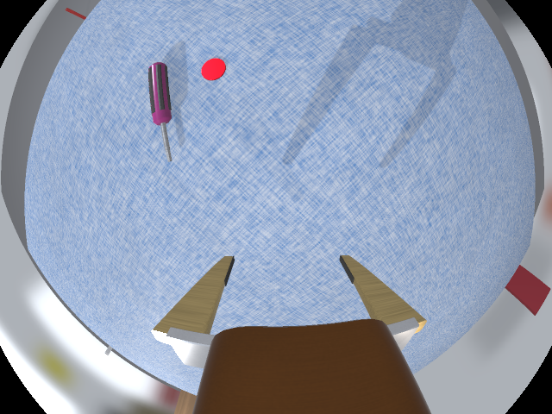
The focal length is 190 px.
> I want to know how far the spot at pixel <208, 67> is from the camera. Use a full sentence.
Looking through the camera, the spot at pixel <208, 67> is about 12.6 cm away.
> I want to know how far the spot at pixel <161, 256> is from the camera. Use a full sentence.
Looking through the camera, the spot at pixel <161, 256> is about 18.2 cm away.
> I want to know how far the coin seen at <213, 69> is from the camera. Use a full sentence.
Looking through the camera, the coin seen at <213, 69> is about 12.7 cm away.
